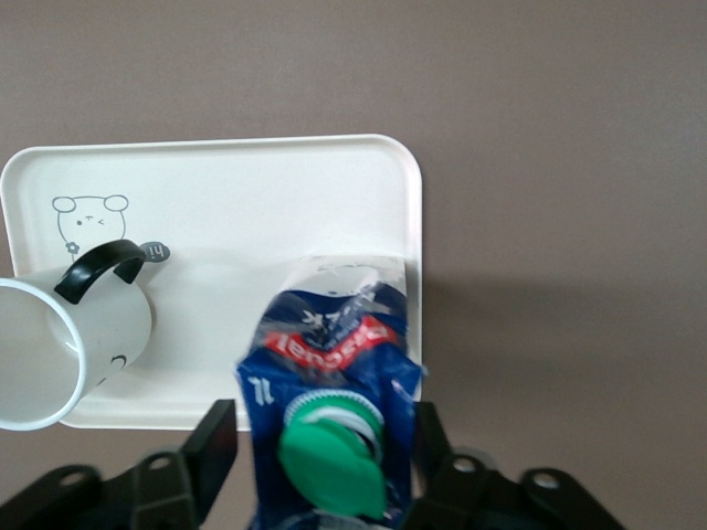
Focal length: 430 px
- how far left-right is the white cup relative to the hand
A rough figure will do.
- 213 millimeters to the left
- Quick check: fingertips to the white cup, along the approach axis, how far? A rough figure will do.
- 150 millimeters
